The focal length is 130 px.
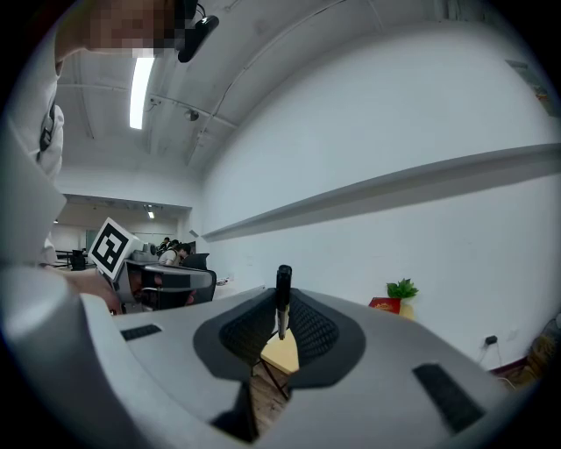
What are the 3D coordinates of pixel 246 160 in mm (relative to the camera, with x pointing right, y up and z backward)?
(-447, 794, -1549)

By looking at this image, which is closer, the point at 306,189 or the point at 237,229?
the point at 306,189

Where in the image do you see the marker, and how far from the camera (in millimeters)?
(282, 288), 104 millimeters

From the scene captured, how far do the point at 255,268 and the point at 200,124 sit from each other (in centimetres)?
271.0

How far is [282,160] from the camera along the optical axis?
111.7 cm

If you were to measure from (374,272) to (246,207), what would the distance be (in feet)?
4.301

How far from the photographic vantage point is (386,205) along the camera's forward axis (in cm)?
69.9

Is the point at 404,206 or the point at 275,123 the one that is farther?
the point at 275,123

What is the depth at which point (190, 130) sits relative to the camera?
1.989m

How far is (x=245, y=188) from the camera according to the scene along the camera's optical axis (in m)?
1.483

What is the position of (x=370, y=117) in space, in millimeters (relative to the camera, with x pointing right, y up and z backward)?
(566, 681, -621)

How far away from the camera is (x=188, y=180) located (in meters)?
2.782

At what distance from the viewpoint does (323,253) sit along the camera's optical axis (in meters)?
0.970

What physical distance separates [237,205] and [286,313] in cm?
161.5

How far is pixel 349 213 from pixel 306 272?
579 millimetres

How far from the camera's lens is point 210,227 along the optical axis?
87.81 inches

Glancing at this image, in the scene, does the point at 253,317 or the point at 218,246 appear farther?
the point at 218,246

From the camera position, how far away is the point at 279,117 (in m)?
1.217
